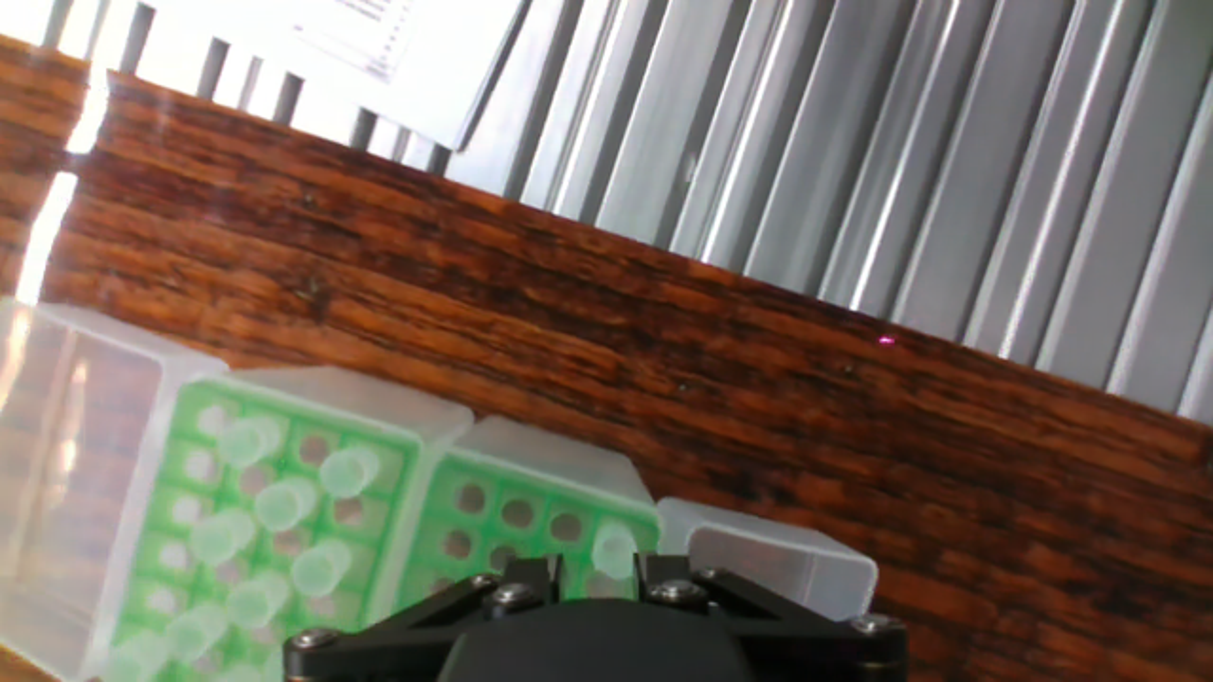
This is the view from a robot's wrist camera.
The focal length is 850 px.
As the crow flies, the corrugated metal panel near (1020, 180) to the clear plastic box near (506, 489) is 30.6cm.
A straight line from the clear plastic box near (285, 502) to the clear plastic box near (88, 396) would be 15.9cm long.
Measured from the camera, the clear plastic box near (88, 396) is 38.3cm away.
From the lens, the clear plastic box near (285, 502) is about 28.7cm away.
